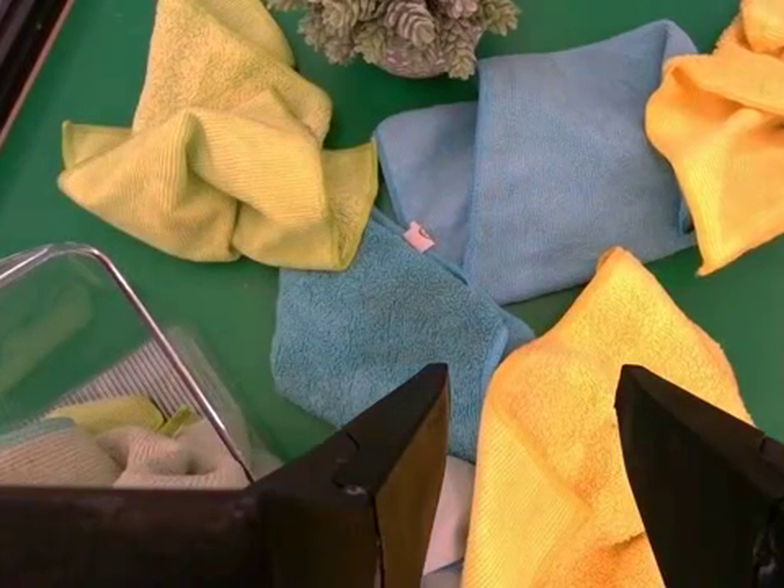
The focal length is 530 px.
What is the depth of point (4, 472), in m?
0.191
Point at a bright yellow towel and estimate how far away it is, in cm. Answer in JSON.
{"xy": [776, 120], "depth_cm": 32.1}
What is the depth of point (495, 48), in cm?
37.7
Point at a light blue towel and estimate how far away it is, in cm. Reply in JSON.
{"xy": [528, 173], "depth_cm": 32.4}
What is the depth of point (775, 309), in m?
0.348
